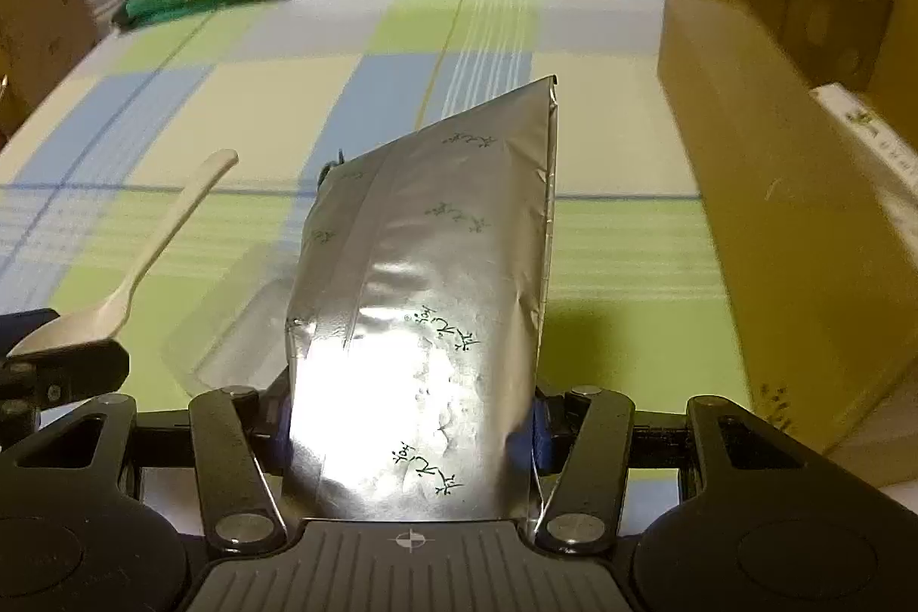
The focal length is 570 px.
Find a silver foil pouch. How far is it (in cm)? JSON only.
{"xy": [434, 313], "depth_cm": 11.2}
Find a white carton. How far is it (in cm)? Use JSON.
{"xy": [881, 137], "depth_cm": 29.3}
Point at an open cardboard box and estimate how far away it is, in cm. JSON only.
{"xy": [790, 176], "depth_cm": 18.8}
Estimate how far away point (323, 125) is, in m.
0.415
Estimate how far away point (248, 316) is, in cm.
29.7
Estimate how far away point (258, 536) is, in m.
0.056
